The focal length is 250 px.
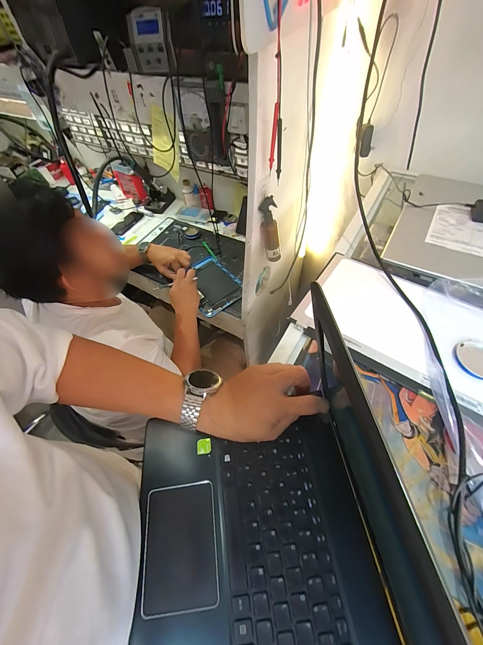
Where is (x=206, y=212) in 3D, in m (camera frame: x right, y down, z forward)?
(-0.153, -0.478, 1.105)

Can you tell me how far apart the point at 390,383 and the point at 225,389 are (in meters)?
0.26

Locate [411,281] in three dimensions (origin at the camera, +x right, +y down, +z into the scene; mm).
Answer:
(331, -80, 493)

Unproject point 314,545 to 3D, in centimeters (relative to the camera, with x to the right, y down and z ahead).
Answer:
(7.9, 24.3, 27.6)

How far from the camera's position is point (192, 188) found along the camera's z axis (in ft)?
3.62

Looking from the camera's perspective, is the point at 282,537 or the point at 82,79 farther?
the point at 82,79

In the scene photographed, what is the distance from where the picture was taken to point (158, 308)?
1094 mm

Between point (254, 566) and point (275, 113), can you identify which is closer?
point (254, 566)

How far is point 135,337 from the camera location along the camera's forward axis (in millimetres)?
588

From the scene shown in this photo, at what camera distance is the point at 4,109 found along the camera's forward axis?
944 mm

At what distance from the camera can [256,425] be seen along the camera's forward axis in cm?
28.8

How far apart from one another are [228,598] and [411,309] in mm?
483

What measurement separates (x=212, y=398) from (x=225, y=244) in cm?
81.6

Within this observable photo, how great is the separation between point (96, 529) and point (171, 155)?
0.77 m

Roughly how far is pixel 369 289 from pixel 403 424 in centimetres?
23.9

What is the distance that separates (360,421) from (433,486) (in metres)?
0.10

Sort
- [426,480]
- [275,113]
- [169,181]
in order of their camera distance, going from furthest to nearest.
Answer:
[169,181] → [275,113] → [426,480]

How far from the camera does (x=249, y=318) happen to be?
81.8 cm

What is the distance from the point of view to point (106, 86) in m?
0.62

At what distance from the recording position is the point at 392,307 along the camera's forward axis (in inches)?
18.01

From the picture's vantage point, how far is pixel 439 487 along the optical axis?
316mm

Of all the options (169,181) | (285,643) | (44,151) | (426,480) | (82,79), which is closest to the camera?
(285,643)
